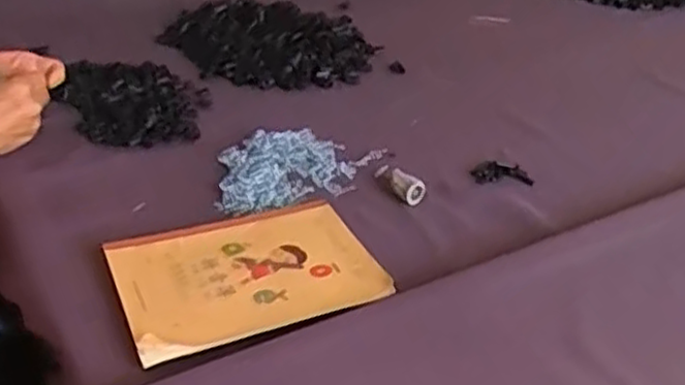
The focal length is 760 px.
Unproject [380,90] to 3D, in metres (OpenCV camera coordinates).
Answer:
(0.051, -0.137, 1.019)

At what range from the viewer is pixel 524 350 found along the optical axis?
1.850ft

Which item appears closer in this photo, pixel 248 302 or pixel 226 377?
pixel 226 377

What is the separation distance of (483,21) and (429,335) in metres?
0.85

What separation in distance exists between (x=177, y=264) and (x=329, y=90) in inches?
17.47

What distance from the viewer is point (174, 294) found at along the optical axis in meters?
0.61

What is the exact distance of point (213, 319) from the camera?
0.59 m

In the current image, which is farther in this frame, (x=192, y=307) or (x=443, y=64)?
(x=443, y=64)

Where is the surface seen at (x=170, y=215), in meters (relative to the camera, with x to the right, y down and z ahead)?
(-0.167, 0.022, 0.740)

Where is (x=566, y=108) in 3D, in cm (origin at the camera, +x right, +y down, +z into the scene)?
(30.4, -11.4, 103.3)

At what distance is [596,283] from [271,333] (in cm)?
27.7

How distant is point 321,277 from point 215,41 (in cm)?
54.0

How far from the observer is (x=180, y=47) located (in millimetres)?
1074

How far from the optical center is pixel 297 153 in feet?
2.71

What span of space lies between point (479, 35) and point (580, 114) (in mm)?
297

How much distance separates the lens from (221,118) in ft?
2.90

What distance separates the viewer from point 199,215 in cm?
73.6

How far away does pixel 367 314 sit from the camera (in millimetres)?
598

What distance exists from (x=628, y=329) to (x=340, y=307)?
0.23 meters

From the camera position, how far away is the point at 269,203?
745 millimetres

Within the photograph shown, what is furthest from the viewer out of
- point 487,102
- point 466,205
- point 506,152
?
point 487,102

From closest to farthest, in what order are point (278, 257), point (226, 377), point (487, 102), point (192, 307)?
1. point (226, 377)
2. point (192, 307)
3. point (278, 257)
4. point (487, 102)

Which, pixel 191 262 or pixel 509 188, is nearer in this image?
pixel 191 262
